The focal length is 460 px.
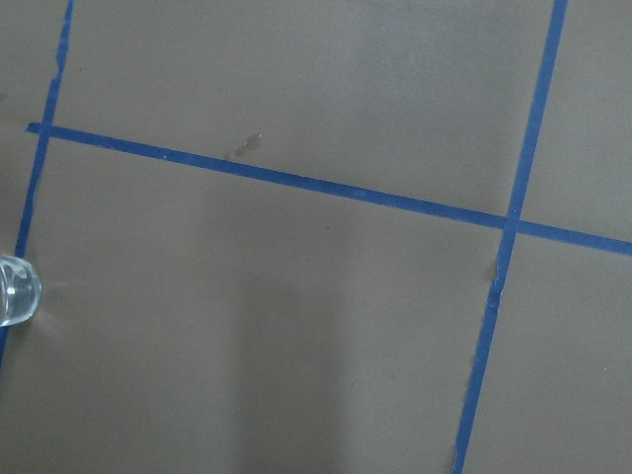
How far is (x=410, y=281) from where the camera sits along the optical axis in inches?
14.41

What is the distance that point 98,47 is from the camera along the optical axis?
39.5cm

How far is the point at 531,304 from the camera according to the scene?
35.6cm

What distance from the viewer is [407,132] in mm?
367

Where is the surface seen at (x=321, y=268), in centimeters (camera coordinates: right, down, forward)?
(0.3, 2.7, 37.4)

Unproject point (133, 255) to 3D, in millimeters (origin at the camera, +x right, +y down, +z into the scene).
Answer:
(-157, 17, 390)

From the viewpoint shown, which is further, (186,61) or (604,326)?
(186,61)

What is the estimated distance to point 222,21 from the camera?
1.257ft

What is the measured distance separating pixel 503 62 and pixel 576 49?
0.183ft

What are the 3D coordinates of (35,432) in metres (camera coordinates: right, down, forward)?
(-0.247, 0.172, 0.398)

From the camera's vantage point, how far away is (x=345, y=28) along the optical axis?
1.222ft

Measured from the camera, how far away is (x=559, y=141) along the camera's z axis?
0.35 meters

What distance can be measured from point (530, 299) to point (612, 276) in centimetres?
6.3

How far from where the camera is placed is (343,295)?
37.2 cm

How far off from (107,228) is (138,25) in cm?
17.7

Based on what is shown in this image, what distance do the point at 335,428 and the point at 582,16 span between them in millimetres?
379

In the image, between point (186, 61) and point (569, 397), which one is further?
point (186, 61)

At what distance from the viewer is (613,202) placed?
350 millimetres

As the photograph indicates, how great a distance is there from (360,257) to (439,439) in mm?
158

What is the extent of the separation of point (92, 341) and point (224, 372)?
120 mm

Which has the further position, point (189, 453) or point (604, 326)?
point (189, 453)
